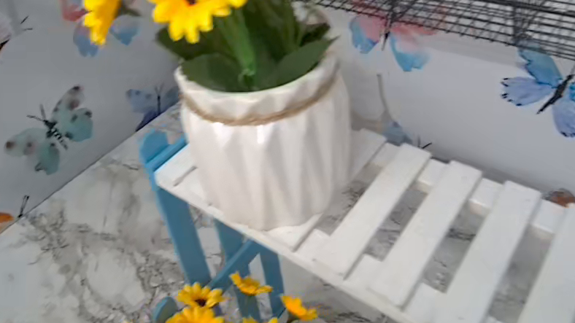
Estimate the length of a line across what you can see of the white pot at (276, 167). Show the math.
Actual span ≈ 8.2 cm
Edge pixels: (193, 152), (350, 135)
Span in the image = sqrt((350 - 193)^2 + (152 - 135)^2) = 158 px
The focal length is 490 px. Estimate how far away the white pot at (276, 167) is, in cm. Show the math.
Depth = focal length * actual span / span in the image = 490 * 8.2 / 158 = 25.4 cm
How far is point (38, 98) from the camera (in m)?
0.75
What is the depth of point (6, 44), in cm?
69.5
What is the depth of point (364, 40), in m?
0.69
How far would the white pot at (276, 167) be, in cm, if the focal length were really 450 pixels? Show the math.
Depth = focal length * actual span / span in the image = 450 * 8.2 / 158 = 23.4 cm
